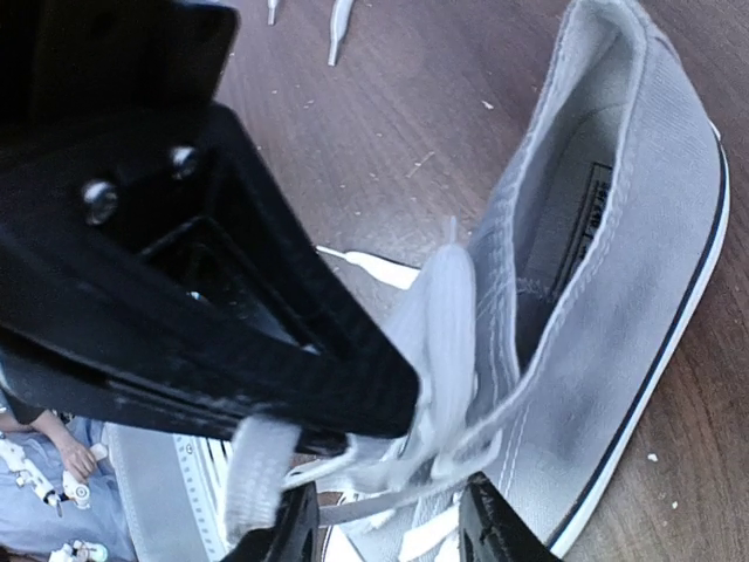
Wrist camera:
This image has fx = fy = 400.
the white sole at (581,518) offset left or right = 6.7 cm right
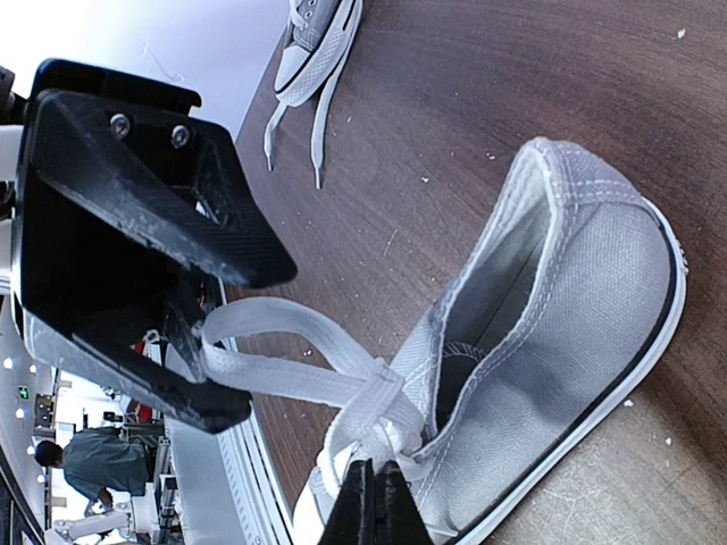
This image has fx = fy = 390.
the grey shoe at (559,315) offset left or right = 5.2 cm right
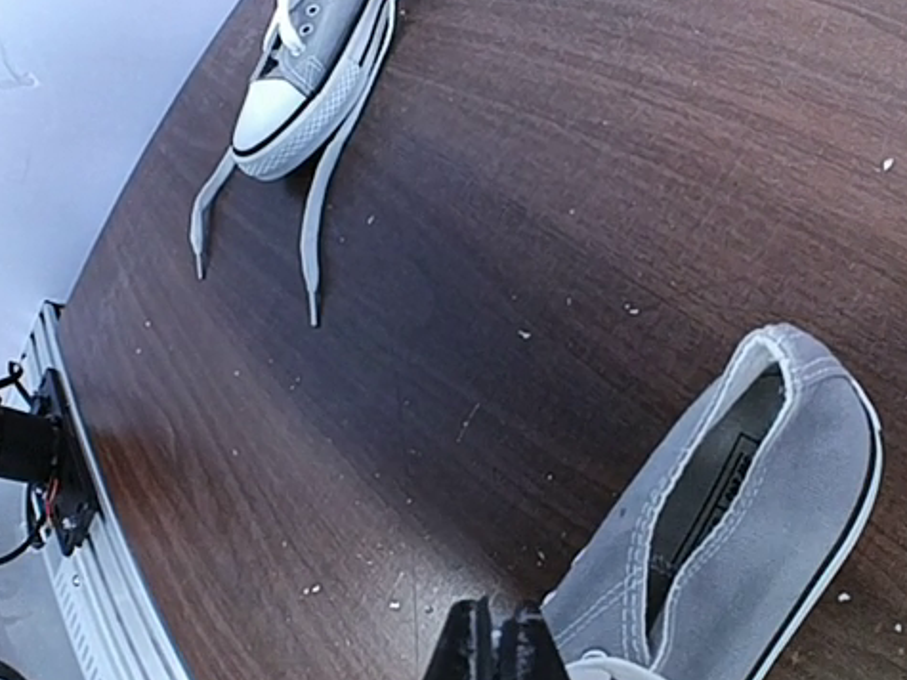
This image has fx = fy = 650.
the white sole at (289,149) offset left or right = 12.0 cm left
